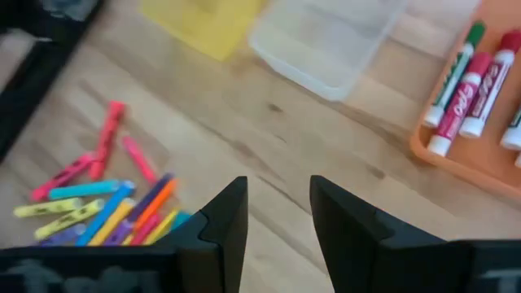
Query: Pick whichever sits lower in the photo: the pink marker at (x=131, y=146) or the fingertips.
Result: The fingertips
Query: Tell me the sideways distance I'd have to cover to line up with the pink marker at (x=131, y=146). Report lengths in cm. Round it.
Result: 20 cm left
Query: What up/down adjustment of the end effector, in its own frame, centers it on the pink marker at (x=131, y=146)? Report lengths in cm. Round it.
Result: 8 cm down
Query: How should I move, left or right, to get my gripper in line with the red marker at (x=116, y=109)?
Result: Left
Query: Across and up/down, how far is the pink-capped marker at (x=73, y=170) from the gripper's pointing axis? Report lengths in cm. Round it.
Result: 29 cm left, then 12 cm down
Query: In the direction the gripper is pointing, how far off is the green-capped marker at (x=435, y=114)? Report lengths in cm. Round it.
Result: 17 cm
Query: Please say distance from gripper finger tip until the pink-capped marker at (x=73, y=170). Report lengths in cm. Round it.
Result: 41 cm
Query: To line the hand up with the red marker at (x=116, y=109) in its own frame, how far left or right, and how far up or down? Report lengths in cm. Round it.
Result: 23 cm left, then 4 cm down
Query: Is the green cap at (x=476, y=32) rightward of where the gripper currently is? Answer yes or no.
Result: Yes
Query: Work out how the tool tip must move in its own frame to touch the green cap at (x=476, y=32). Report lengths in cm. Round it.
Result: 22 cm right, then 7 cm up, then 21 cm forward
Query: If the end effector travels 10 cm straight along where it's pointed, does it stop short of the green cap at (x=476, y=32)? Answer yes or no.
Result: Yes
